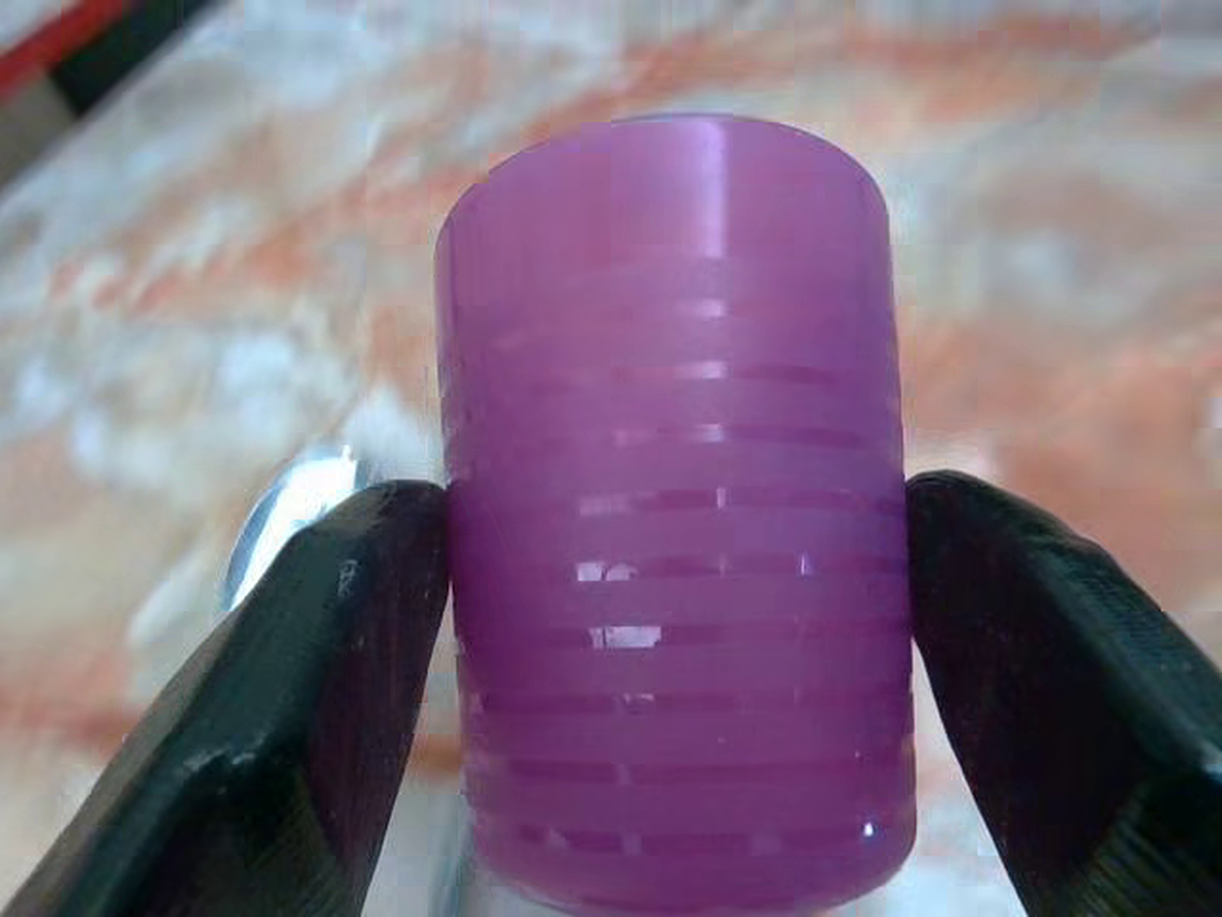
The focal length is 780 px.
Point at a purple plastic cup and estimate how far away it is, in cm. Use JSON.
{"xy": [673, 381], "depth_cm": 8.3}
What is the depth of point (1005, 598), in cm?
7.5
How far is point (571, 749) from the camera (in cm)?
8.2
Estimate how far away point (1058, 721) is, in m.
0.066
